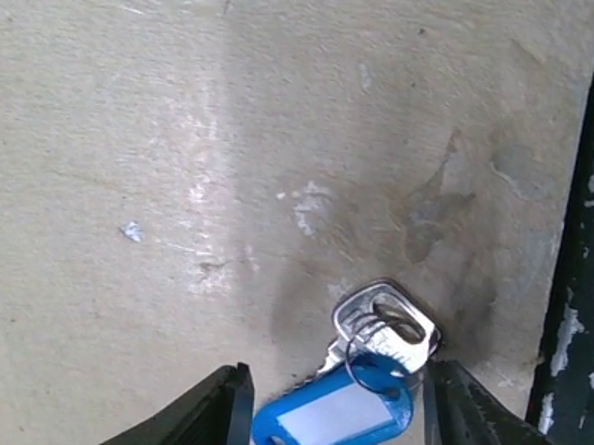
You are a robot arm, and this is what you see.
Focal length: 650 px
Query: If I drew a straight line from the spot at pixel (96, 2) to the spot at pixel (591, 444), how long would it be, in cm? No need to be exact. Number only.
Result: 15
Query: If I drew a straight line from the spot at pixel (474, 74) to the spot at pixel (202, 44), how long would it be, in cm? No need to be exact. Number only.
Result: 5
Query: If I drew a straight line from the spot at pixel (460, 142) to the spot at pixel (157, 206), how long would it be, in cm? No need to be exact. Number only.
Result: 7
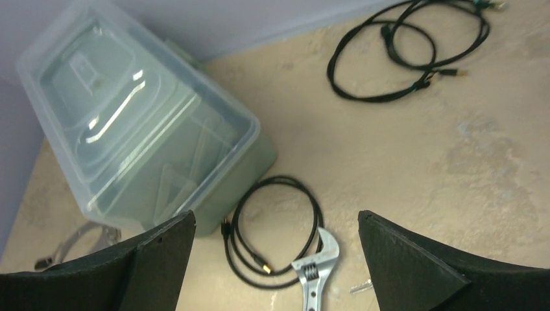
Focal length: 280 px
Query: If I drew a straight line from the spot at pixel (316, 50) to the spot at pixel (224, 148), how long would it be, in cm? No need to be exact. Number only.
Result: 29
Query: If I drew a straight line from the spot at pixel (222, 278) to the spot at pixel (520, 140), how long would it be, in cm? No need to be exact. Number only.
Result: 45
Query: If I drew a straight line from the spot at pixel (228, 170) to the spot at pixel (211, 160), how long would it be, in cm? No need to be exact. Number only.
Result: 3
